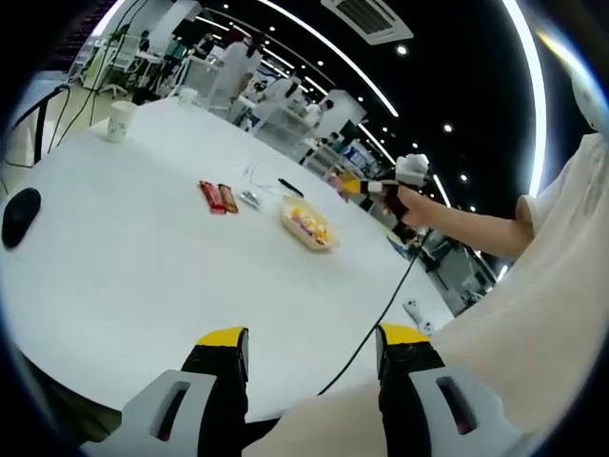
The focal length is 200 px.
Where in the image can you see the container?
(309, 225)

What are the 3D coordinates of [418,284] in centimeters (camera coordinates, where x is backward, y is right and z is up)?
(-111.7, 69.3, -32.7)

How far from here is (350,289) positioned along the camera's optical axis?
1.680ft

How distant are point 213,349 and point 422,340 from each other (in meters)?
0.102

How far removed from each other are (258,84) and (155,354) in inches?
250.84

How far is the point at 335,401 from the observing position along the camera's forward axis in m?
0.228

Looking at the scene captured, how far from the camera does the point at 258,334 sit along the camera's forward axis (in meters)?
0.249

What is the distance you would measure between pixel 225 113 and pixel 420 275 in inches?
109.35

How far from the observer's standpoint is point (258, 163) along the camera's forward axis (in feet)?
2.429

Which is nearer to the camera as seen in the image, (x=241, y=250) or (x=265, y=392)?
(x=265, y=392)

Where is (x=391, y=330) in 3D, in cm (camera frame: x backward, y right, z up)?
(-9.4, 4.5, -5.4)

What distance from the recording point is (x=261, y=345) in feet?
0.783

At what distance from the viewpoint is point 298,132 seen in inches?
67.75

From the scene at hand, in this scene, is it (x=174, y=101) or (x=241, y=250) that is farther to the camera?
(x=174, y=101)

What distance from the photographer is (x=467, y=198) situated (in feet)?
13.566

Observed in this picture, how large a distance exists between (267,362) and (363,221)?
1115 millimetres

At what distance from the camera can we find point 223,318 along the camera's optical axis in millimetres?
231

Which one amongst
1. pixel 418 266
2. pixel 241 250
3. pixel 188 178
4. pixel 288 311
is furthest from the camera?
pixel 418 266
